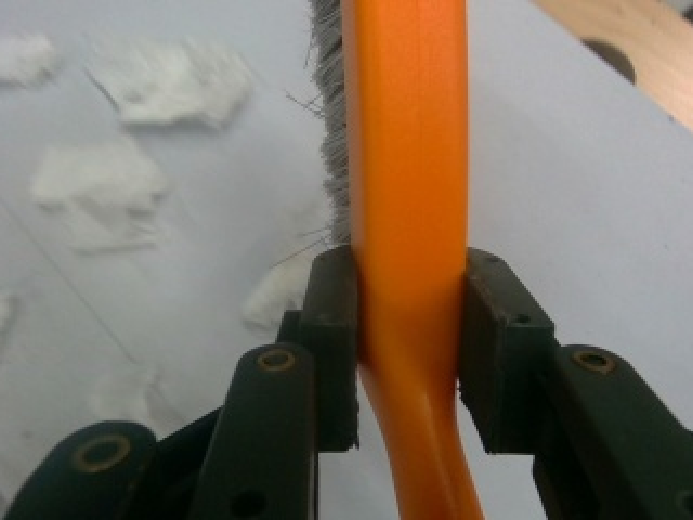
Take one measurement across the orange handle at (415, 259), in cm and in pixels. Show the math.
Actual size ~ 2.1 cm
Opposite edges: (357, 261), (465, 258)
Apparent size = sqrt((465 - 357)**2 + (261 - 258)**2) = 108 px
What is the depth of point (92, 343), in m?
0.201
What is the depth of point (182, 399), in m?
0.197
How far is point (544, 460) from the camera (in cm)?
7.4
